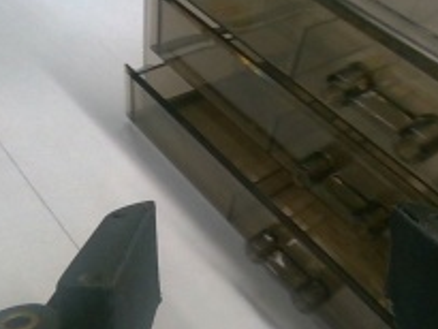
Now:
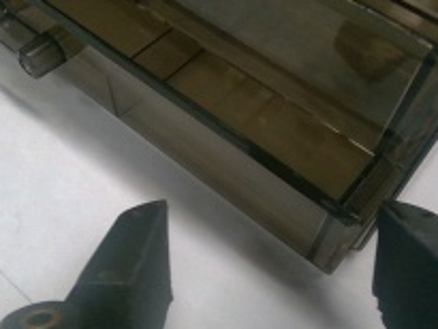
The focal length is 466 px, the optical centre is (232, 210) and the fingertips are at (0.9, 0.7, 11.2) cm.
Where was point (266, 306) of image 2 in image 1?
out of view
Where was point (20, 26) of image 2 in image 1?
[295, 269]
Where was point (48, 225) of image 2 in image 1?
out of view
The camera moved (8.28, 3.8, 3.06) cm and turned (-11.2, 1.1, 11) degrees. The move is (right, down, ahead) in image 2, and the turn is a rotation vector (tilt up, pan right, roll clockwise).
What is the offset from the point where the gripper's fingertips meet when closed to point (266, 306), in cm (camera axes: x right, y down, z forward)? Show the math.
Same point in image 1: out of view, so can't triangulate
Depth by eye ≈ 12.3 cm
Right of the camera = (x − centre x) × depth / focal length = (266 − 232) × 12.3 / 466 = 0.9 cm
Down from the camera = (y − centre y) × depth / focal length = (306 − 210) × 12.3 / 466 = 2.5 cm
Offset = (right, down, depth) − fingertips = (0.9, 2.5, 12.3) − (0.9, 0.7, 11.2) = (0.0, 1.8, 1.1) cm
Between the fingers? no
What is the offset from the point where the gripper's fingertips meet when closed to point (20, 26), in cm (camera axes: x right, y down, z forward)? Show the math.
Same point in image 1: (295, 269)
Lens distortion: small
Corrected for the turn = (295, 269) rotated by (11.2, -1.1, -11) degrees = (287, 166)
Disparity in x = 287 − 20 = 267 px
Pixels from centre = 287 − 232 = 55 px
Depth = (focal length × move right − pixels from centre × move ahead) / disparity = (466 × 8.28 − 55 × 3.06) / 267 = (3858.48 − 168.3) / 267 = 3690.18 / 267 = 13.8 cm
Right of the camera = (x − centre x) × depth / focal length = (20 − 232) × 13.8 / 466 = -6.3 cm
Down from the camera = (y − centre y) × depth / focal length = (26 − 210) × 13.8 / 466 = -5.4 cm
Offset = (right, down, depth) − fingertips = (-6.3, -5.4, 13.8) − (0.9, 0.7, 11.2) = (-7.2, -6.1, 2.6) cm
Between the fingers? no
